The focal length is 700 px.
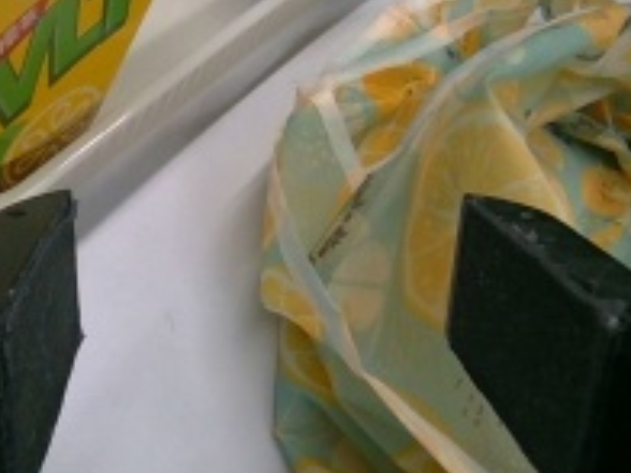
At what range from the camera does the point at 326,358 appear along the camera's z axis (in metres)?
0.19

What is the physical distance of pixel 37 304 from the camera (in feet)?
0.26

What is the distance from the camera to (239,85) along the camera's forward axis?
0.26 meters

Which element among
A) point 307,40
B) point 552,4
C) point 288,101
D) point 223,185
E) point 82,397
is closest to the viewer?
point 82,397

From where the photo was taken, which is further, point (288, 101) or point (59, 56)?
point (288, 101)

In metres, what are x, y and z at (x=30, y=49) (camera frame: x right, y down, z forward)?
(-0.060, -0.039, 0.138)

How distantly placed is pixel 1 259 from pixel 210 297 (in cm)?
13.0

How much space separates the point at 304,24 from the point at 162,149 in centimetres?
10.6

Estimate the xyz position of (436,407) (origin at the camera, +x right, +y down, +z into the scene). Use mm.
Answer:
(27, 39, 166)

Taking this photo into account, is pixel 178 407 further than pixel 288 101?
No

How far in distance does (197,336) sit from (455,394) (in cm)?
7.4

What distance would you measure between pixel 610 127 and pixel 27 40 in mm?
291

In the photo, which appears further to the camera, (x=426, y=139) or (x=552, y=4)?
(x=552, y=4)

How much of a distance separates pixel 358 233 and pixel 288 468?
6.8cm

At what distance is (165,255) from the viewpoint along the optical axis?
20.6cm

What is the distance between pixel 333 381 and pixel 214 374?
0.03 m

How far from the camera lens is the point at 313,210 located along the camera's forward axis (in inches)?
7.88

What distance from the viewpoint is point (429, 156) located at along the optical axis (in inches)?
7.24

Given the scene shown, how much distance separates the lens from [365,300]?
7.46 inches

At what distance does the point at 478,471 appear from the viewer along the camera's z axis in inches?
6.19

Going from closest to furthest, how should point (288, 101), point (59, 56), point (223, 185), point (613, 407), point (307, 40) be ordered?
1. point (613, 407)
2. point (59, 56)
3. point (223, 185)
4. point (288, 101)
5. point (307, 40)

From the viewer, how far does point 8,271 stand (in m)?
0.07

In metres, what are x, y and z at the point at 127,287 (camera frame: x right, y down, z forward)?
(-0.054, 0.015, 0.194)
